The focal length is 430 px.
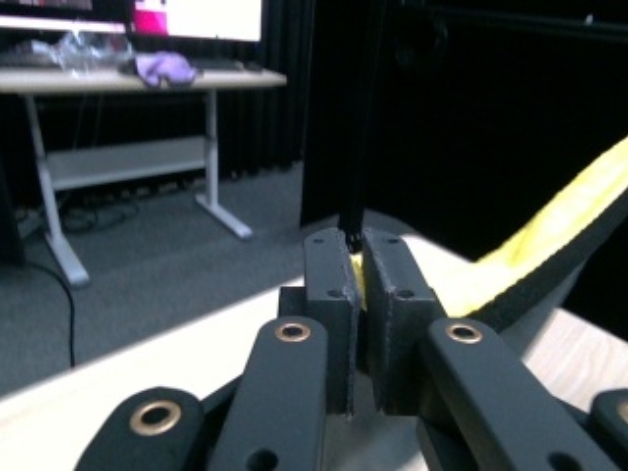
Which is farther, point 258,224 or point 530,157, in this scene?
point 258,224

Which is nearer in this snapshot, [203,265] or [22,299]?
[22,299]

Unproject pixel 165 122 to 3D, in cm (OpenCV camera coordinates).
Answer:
(-77.3, -58.8, 221.8)

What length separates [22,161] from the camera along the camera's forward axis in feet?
6.342

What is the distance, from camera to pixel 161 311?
1558 mm

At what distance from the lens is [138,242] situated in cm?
195.3

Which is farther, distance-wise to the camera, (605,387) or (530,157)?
(530,157)

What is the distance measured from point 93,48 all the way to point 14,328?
39.05 inches

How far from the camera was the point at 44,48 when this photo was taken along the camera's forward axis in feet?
4.425

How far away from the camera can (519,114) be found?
1.060 m

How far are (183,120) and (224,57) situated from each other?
409 mm

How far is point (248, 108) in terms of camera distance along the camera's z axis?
2.689 metres

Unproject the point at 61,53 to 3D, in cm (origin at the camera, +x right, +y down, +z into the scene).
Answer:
(-79.7, -57.4, 133.7)

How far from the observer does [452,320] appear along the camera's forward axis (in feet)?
0.250

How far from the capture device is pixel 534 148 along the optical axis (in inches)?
41.10

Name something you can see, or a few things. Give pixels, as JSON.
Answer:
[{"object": "monitor", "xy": [191, 14]}, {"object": "cloth", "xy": [534, 246]}]

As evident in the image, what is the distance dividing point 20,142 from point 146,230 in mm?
659

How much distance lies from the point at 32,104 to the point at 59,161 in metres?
0.280
